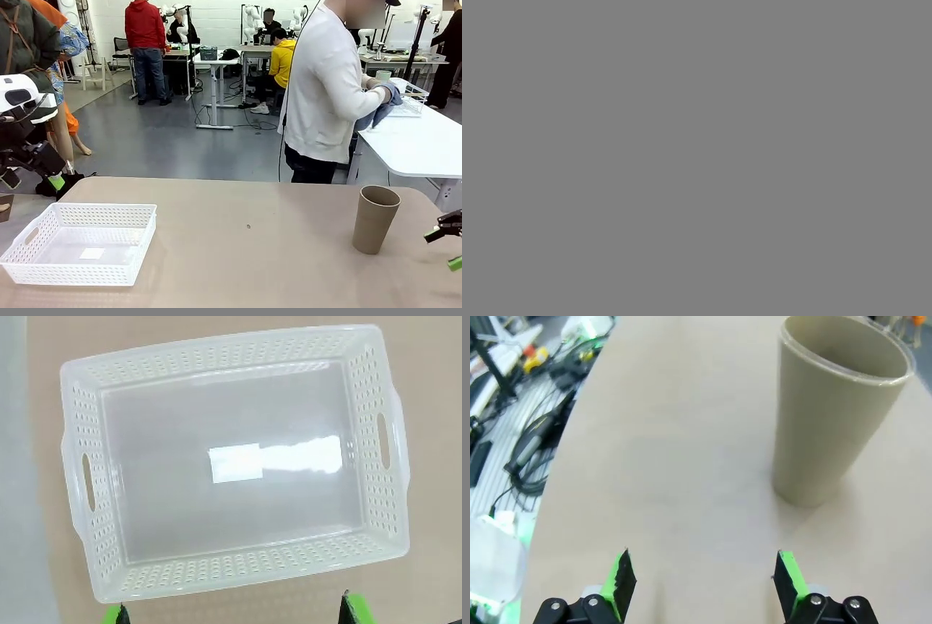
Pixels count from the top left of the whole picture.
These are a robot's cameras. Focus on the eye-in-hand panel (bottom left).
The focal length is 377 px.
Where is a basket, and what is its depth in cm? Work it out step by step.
Location: (224, 343)
Endpoints: (217, 337), (254, 584)
Size in the image = √((254 − 217)² + (584 − 337)²) = 250 px
Physical size ≈ 21.4 cm
Distance = focal length × physical size ÷ size in the image = 377 × 21.4 ÷ 250 = 32.3 cm
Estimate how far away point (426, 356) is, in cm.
38.0
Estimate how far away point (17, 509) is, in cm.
115.7
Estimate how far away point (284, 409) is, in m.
0.380
